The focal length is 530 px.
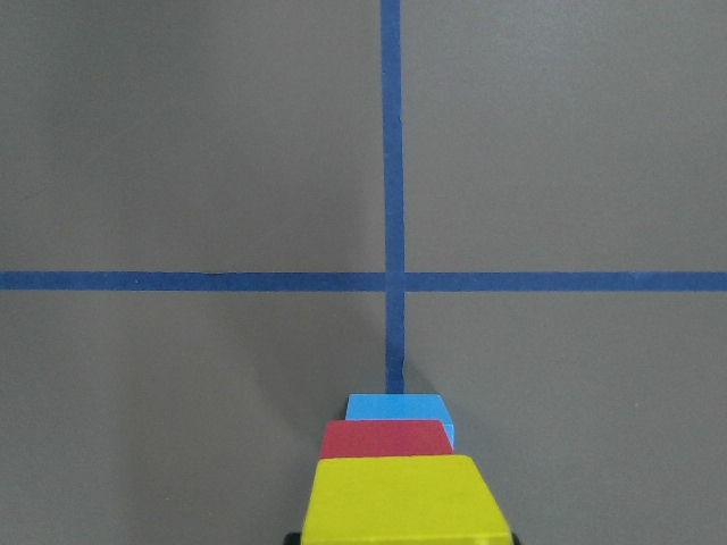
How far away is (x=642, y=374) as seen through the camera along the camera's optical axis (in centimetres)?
27.5

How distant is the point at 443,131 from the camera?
27.1 centimetres

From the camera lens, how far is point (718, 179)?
268mm

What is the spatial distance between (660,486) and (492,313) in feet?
0.423

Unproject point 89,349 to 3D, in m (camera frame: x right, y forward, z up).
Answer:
(-0.147, 0.283, -0.040)

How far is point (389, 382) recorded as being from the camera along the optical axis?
0.917ft

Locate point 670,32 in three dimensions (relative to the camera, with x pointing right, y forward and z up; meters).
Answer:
(0.155, 0.264, 0.122)

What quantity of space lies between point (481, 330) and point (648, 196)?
0.358ft

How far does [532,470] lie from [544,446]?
1.4 centimetres

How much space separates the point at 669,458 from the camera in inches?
10.93

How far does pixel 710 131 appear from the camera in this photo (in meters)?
0.267

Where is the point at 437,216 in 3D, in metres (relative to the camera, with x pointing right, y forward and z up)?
(0.039, 0.274, 0.030)

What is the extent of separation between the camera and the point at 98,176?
27.7 centimetres

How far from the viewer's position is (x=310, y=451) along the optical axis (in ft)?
0.929

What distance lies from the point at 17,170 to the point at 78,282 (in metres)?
0.067

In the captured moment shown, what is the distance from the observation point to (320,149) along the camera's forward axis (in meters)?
0.273

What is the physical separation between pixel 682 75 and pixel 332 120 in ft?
0.586

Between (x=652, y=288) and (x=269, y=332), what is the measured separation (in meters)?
0.201
